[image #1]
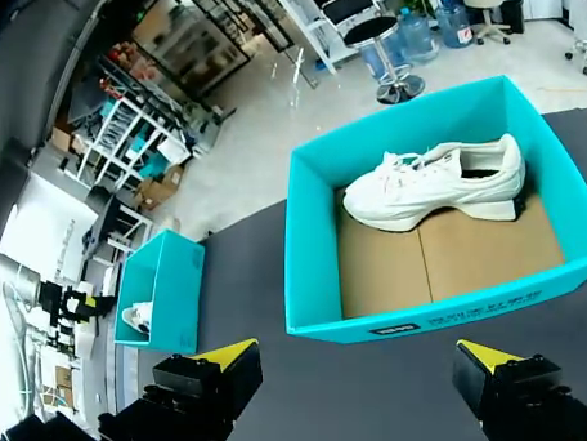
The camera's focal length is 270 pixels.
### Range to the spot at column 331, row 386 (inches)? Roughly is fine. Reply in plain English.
It's roughly 15 inches from the lens.

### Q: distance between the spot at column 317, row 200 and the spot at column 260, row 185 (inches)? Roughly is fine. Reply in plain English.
About 70 inches apart.

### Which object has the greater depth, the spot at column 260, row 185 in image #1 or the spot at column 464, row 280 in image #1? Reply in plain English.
The spot at column 260, row 185 in image #1 is more distant.

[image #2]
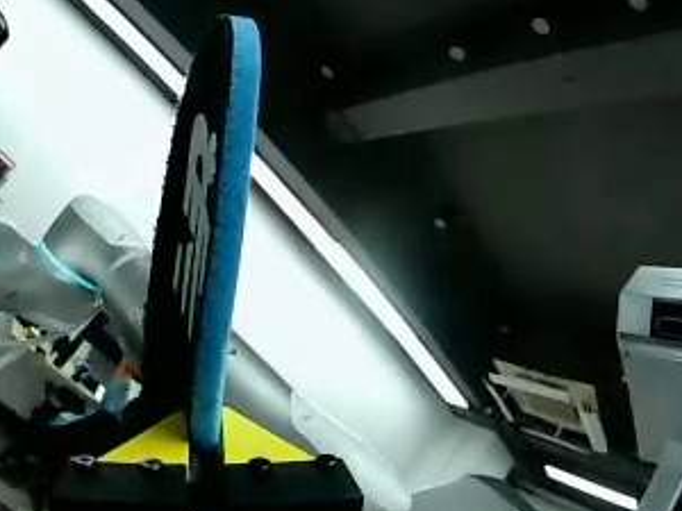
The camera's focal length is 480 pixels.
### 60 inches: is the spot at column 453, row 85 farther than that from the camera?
Yep

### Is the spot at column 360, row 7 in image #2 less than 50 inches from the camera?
Nope

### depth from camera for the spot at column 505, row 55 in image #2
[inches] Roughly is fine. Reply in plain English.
76 inches from the camera.

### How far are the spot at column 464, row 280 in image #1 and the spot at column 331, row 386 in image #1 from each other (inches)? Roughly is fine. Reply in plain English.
approx 10 inches

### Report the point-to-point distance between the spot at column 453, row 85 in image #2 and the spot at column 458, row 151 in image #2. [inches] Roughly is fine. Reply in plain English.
Looks like 39 inches.

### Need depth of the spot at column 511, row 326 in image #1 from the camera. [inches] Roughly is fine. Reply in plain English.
About 10 inches from the camera.

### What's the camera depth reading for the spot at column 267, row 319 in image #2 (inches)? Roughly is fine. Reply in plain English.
Depth: 142 inches.

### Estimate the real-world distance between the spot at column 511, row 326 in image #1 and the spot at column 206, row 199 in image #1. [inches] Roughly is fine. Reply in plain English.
Straight line: 108 inches.

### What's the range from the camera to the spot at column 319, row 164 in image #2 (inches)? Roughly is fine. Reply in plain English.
Close to 132 inches.

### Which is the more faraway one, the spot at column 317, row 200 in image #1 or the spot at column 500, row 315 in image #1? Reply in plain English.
the spot at column 317, row 200 in image #1

